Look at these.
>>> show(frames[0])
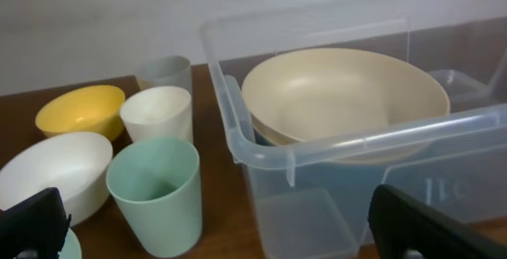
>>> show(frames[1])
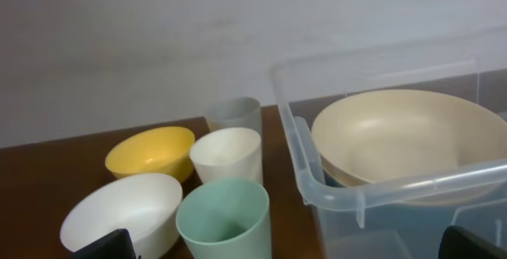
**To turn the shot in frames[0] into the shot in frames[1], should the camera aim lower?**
no

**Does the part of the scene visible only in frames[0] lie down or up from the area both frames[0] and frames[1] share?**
down

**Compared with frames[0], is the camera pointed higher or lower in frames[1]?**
higher

